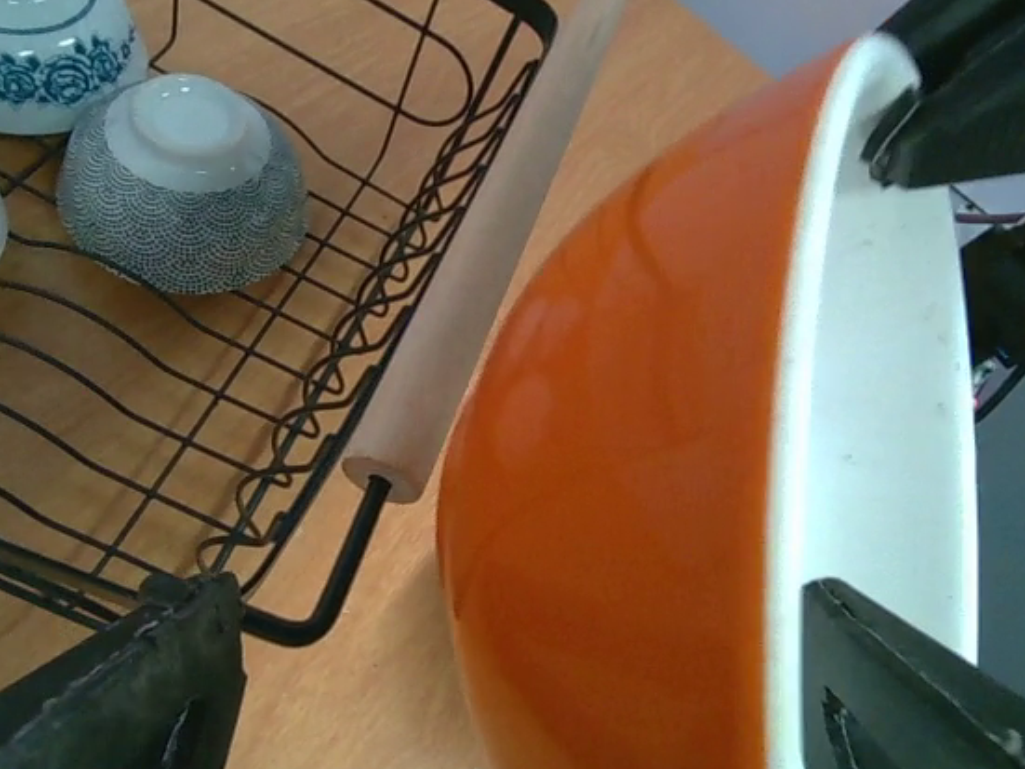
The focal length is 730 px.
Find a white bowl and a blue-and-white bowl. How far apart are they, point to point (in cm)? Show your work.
White bowl: pixel (26, 34), depth: about 32.6 cm
Blue-and-white bowl: pixel (181, 179), depth: about 31.7 cm
Difference in the image plane: about 10.1 cm
Depth difference = 32.6 - 31.7 = 0.9 cm
Straight-line distance = sqrt(difference in the image plane^2 + depth difference^2) = sqrt(10.1^2 + 0.9^2) = 10.1 cm
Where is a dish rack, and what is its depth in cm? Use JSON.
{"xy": [73, 485], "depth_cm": 30.0}
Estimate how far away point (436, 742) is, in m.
0.308
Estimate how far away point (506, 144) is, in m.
0.217
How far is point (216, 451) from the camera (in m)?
0.329
